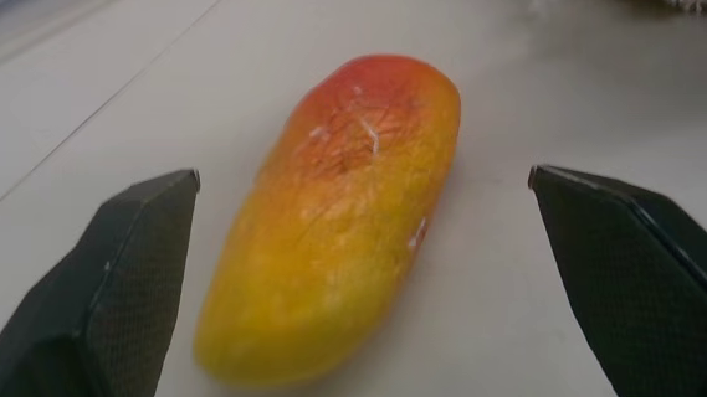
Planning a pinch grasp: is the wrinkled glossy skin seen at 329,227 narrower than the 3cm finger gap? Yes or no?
no

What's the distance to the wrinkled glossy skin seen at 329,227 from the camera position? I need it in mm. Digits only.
128

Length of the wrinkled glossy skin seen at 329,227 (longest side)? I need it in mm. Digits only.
110

